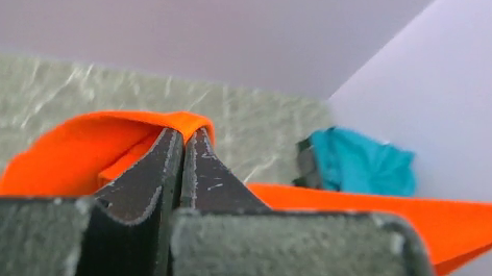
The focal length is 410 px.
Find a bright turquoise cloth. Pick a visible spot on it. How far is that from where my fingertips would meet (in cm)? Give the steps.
Where the fingertips would meet: at (188, 129), depth ≈ 14.9 cm
Bright turquoise cloth: at (363, 161), depth ≈ 89.2 cm
Ahead = object depth - fingertip depth = 89.2 - 14.9 = 74.3 cm
Right of the fingertips ≈ 35.3 cm
Down from the fingertips ≈ 16.1 cm
Straight-line distance = √(ahead² + right² + down²) = √(74.3² + 35.3² + 16.1²) = 83.8 cm
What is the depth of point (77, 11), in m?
0.733
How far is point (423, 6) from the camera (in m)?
0.956
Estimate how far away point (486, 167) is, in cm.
80.3
